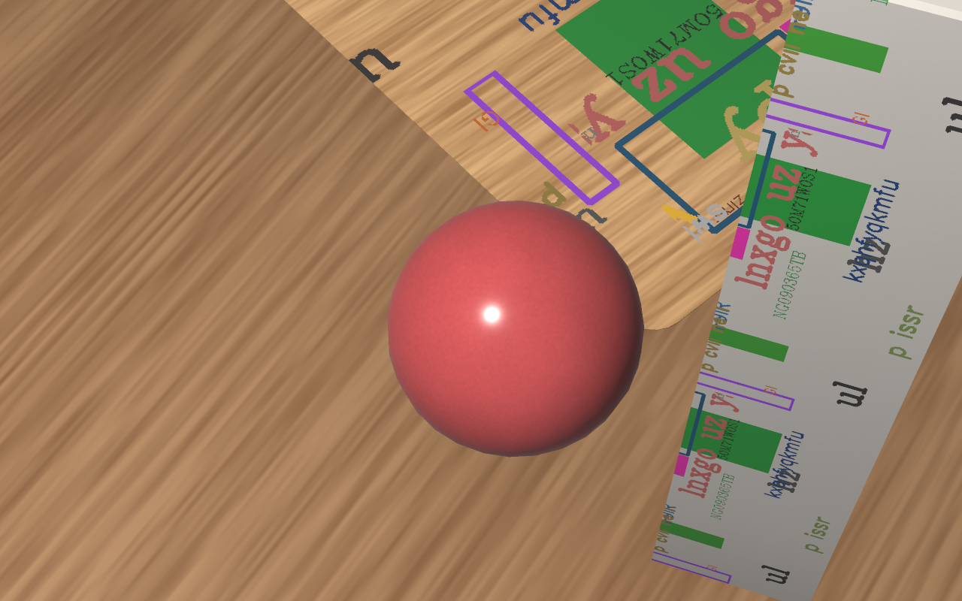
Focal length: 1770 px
depth from camera for the surface at x=549, y=441

Looks like 15.0 inches.

What's the camera depth reading for the surface at x=341, y=361?

16.6 inches, roughly.

How much distance separates the camera from the surface at x=158, y=182?

17.6 inches, roughly.

which is nearer, the ball at x=515, y=328 or the surface at x=874, y=398

Going with the surface at x=874, y=398.

Could you estimate how far the surface at x=230, y=358 is from the camera?

16.5 inches, roughly.

At what distance from the camera does the surface at x=819, y=7 appear?

The camera is 9.4 inches from the surface at x=819, y=7.

Compute the depth of the surface at x=697, y=32 in camera coordinates.

18.8 inches.

